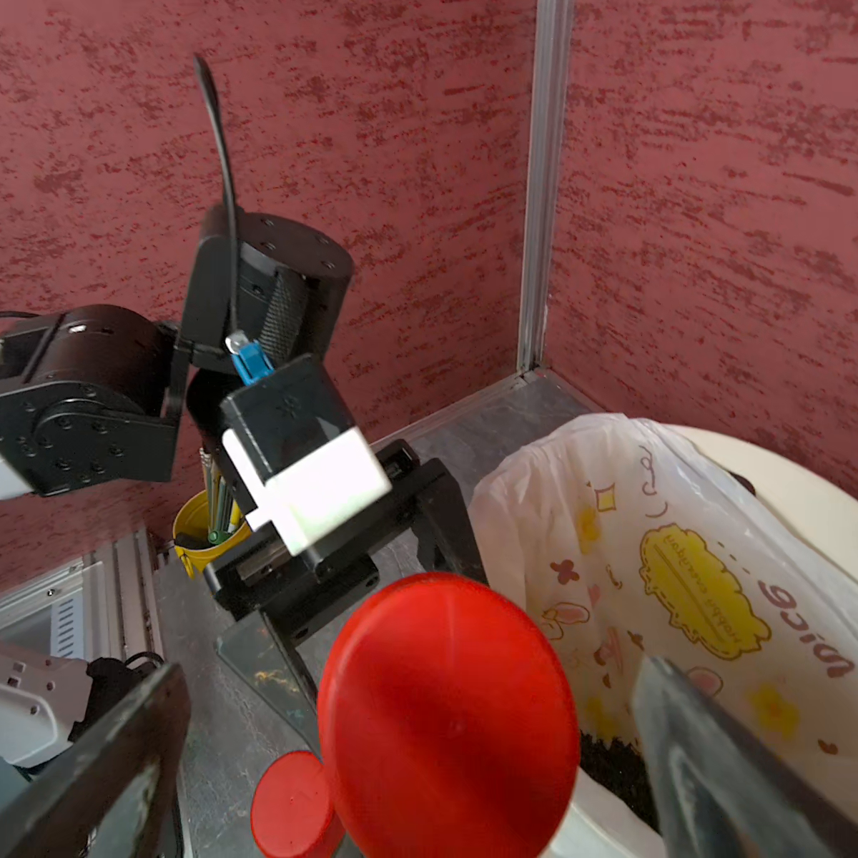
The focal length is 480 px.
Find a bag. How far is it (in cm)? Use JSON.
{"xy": [647, 561], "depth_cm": 38.7}
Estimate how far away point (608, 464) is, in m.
0.370
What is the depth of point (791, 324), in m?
0.514
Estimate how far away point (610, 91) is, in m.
0.598
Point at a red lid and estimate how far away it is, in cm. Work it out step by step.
Location: (447, 701)
Endpoints: (318, 715), (575, 715)
Span in pixels = 575 - 318 = 257 px
Actual span ≈ 6.1 cm
Distance = focal length · actual span / span in pixels = 480 · 6.1 / 257 = 11.4 cm
